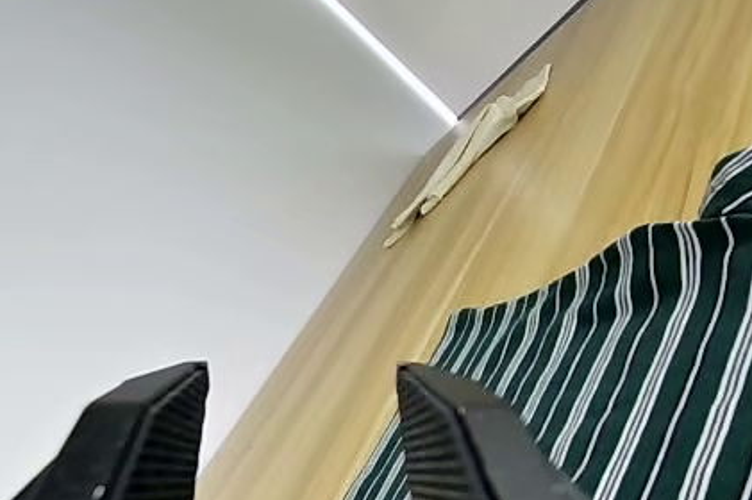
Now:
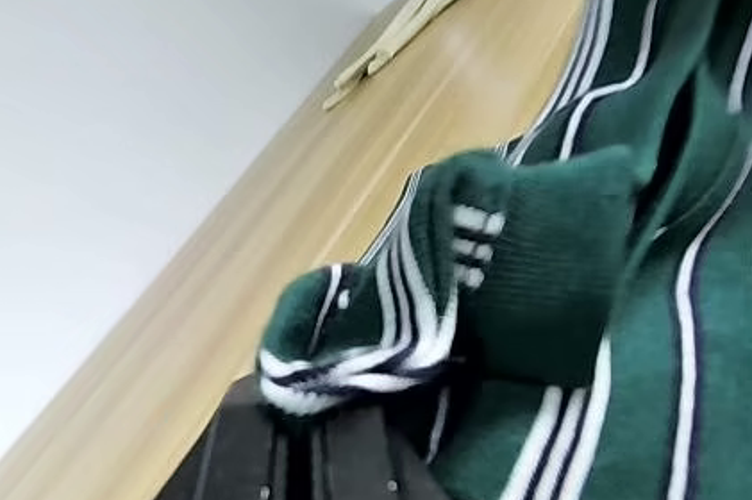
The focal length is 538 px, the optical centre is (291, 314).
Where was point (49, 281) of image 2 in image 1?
hidden
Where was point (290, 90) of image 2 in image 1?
[354, 228]
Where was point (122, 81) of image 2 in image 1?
[213, 242]
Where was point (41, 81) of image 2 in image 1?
[150, 252]
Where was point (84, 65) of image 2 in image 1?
[183, 234]
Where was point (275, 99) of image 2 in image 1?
[343, 238]
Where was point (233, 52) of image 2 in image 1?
[302, 205]
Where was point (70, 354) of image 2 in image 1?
hidden
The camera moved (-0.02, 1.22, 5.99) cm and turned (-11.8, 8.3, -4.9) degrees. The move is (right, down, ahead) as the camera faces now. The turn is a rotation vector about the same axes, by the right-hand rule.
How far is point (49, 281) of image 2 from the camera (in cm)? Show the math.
Same point in image 1: hidden, so can't triangulate
Estimated depth ~ 61.9 cm
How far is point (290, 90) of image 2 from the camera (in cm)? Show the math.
Same point in image 1: (354, 228)
Lens distortion: small
Without the rotation = (354, 228) rotated by (11.8, -8.3, 4.9) degrees = (289, 113)
Parallax in y = 113 - 90 = 23 px
Pixels from centre = 113 - 314 = -201 px
Depth = (focal length * move down - pixels from centre * move ahead) / parallax = (538 * 1.22 - (-201) * 5.99) / 23 = (656.36 - (-1203.99)) / 23 = 1860.35 / 23 = 80.9 cm
